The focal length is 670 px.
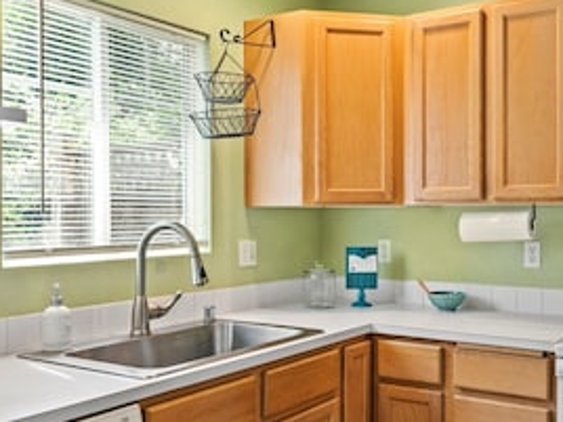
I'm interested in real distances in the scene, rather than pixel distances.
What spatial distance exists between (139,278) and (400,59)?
4.76ft

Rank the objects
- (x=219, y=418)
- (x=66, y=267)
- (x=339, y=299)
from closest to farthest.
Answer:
(x=219, y=418), (x=66, y=267), (x=339, y=299)

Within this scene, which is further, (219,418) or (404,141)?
(404,141)

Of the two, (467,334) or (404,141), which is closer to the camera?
(467,334)

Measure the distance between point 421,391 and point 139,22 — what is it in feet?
5.57

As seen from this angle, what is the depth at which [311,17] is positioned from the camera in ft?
9.19

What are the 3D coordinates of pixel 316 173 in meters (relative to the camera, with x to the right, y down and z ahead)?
(0.15, -0.16, 2.78)

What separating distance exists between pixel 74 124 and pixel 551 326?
184 centimetres

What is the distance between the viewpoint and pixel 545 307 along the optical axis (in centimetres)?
271

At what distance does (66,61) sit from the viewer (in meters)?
2.31

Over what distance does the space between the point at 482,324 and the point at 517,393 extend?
0.33m

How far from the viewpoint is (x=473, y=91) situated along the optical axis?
2622mm

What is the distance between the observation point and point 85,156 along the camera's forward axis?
7.82 ft

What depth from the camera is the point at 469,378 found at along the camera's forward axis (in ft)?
7.51

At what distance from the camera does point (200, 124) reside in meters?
2.78

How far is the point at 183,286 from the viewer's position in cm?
264

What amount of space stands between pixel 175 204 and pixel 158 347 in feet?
2.07

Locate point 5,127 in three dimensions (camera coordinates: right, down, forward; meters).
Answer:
(-0.81, -0.25, 2.08)

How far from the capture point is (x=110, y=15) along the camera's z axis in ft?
8.02

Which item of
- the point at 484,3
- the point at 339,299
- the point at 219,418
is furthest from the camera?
the point at 339,299

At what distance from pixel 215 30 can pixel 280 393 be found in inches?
60.3

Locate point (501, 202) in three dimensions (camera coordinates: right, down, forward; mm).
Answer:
(871, -33, 2583)

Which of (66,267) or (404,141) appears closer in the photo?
(66,267)
